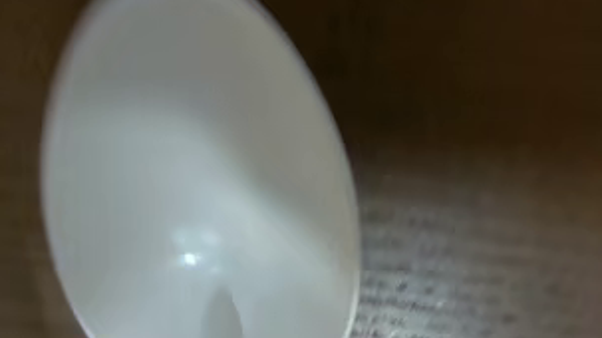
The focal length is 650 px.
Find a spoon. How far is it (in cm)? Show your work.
Location: (201, 213)
Edge pixels: (91, 337), (356, 209)
Span in pixels = √((356 − 91)² + (337 − 209)²) = 294 px
True span ≈ 4.2 cm
Depth = focal length × true span ÷ span in pixels = 650 × 4.2 ÷ 294 = 9.3 cm
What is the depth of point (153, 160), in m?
0.08
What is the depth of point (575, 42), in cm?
7.8
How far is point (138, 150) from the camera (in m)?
0.08
